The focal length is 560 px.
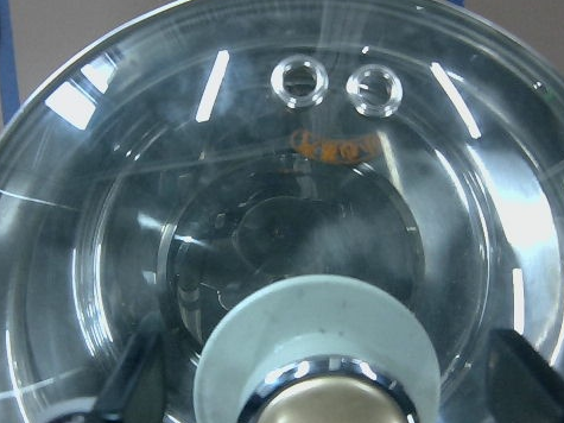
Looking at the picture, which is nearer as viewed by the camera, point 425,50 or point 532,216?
point 425,50

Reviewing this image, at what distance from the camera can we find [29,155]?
17.4 cm

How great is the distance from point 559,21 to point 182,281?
24.2 centimetres

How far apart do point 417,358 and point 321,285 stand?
0.031m

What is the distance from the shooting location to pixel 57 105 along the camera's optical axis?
170 millimetres

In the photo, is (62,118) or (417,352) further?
(62,118)

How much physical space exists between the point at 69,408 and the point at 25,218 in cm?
7.7

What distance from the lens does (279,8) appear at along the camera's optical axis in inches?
6.60

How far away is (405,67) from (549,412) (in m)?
0.114

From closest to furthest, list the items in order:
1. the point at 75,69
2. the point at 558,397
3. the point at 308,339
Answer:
the point at 558,397 → the point at 308,339 → the point at 75,69

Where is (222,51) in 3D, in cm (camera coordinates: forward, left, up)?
(17.8, 1.9, 5.1)

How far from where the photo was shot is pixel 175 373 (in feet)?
0.847

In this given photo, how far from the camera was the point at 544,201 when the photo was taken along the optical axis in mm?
191

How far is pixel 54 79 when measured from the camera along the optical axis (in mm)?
165

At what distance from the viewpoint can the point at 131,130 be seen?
0.633ft

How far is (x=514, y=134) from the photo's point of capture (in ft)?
0.605

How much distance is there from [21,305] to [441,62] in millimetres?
163

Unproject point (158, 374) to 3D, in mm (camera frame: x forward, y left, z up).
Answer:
(139, 31, -41)

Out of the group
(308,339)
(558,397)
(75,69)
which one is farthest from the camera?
(75,69)

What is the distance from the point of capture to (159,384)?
0.139 meters

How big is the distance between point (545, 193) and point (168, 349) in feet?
0.571

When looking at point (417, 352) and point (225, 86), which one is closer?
point (417, 352)

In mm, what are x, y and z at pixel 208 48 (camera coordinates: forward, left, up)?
(176, 23, 51)
